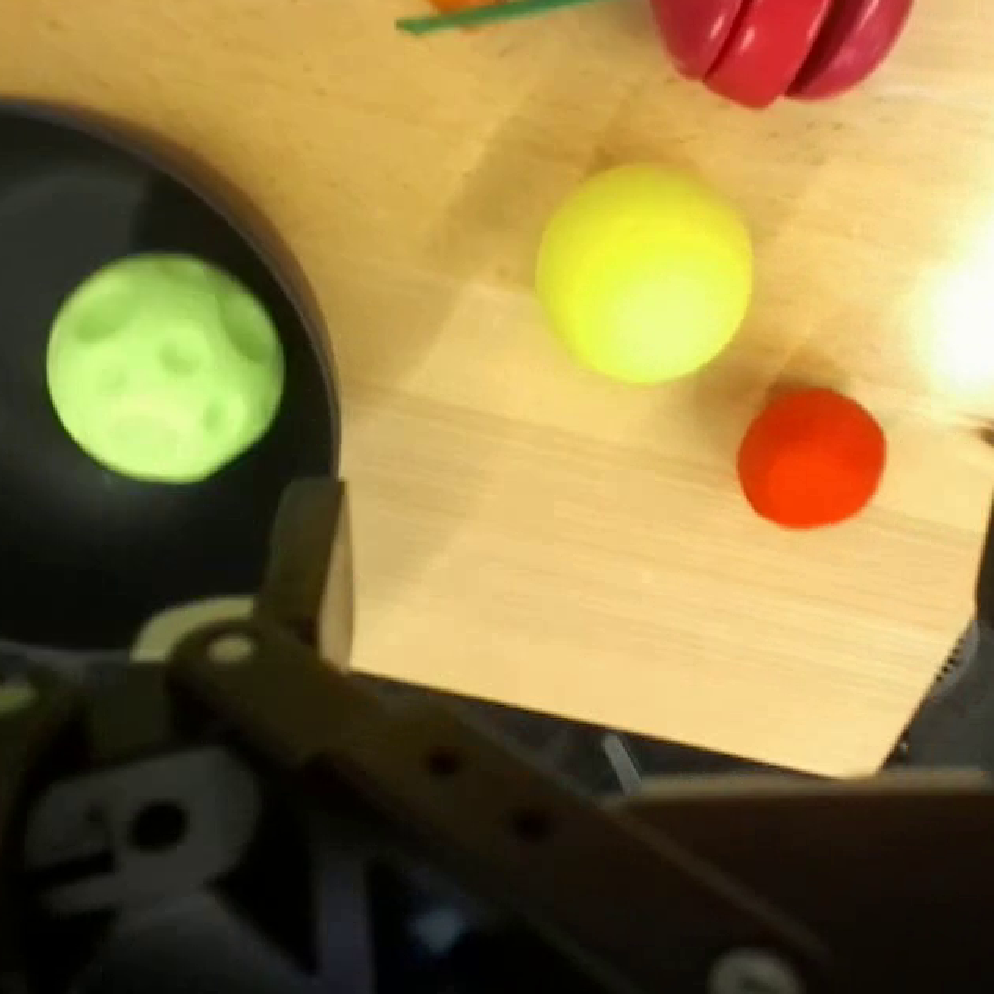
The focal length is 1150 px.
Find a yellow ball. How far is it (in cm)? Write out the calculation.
Location: (647, 256)
Endpoints: (569, 197), (721, 349)
Size in pixels = sqrt((721 - 569)^2 + (349 - 197)^2) = 215 px
Actual size: about 5.8 cm
Depth = focal length * actual size / size in pixels = 1150 * 5.8 / 215 = 31.0 cm
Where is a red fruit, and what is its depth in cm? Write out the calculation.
Location: (814, 445)
Endpoints: (747, 434), (877, 486)
Size in pixels = sqrt((877 - 747)^2 + (486 - 434)^2) = 140 px
Actual size: about 4.1 cm
Depth = focal length * actual size / size in pixels = 1150 * 4.1 / 140 = 33.7 cm
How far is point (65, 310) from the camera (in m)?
0.328
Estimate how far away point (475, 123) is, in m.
0.332
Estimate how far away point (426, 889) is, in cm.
8.2
